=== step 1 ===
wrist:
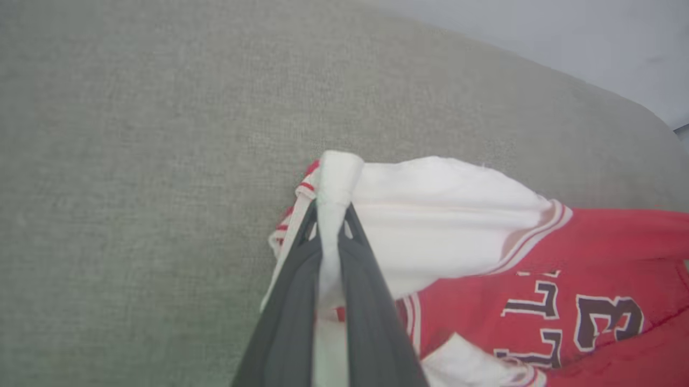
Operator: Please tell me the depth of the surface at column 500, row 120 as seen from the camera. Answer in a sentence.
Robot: In camera coordinates, the surface at column 500, row 120 has a depth of 25.9 cm.
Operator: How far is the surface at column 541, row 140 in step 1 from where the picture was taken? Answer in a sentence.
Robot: Looking through the camera, the surface at column 541, row 140 in step 1 is about 26.7 cm away.
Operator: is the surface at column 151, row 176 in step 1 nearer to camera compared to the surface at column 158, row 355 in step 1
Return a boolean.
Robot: False
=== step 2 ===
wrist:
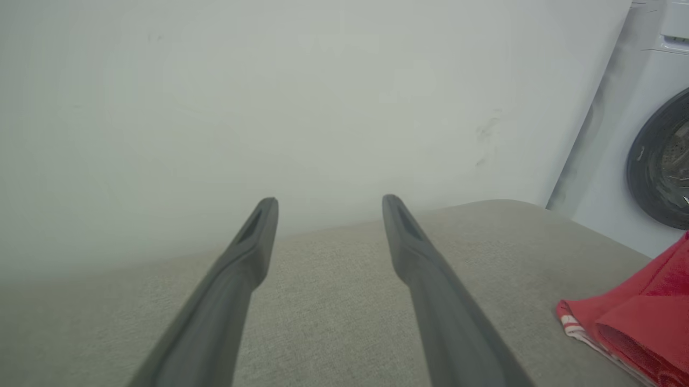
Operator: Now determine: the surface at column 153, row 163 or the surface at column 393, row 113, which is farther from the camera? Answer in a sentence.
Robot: Ranking the surface at column 153, row 163 and the surface at column 393, row 113 by depth, the farther comes out as the surface at column 393, row 113.
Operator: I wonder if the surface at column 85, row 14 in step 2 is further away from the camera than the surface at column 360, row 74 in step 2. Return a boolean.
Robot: False
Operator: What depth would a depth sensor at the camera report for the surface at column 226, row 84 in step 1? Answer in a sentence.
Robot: Along the camera's viewing axis, the surface at column 226, row 84 in step 1 is 18.6 cm out.
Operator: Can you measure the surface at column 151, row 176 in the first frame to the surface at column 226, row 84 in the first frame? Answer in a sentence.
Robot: Between the surface at column 151, row 176 in the first frame and the surface at column 226, row 84 in the first frame, the distance is 8.1 cm.
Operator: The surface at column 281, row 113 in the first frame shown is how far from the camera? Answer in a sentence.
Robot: The depth of the surface at column 281, row 113 in the first frame shown is 18.8 cm.
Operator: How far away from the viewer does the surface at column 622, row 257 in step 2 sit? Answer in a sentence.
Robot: The surface at column 622, row 257 in step 2 is at a depth of 39.1 cm.
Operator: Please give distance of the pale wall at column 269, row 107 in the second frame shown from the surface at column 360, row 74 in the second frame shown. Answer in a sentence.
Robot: The segment joining the pale wall at column 269, row 107 in the second frame shown and the surface at column 360, row 74 in the second frame shown has a length of 18.1 cm.
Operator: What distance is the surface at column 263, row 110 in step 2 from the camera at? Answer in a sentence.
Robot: The estimated depth of the surface at column 263, row 110 in step 2 from the camera is 44.7 cm.
